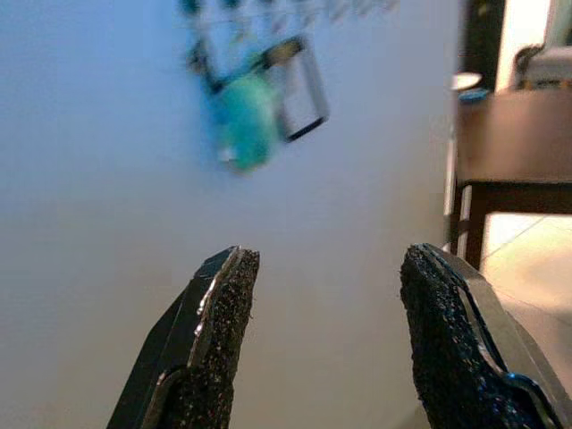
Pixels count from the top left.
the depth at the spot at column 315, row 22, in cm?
36

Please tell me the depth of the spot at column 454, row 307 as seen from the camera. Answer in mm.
78

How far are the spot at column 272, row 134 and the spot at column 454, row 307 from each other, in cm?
32

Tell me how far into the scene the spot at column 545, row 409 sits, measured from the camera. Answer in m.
0.06

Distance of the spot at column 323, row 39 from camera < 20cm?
No

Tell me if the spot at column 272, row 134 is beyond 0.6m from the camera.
No

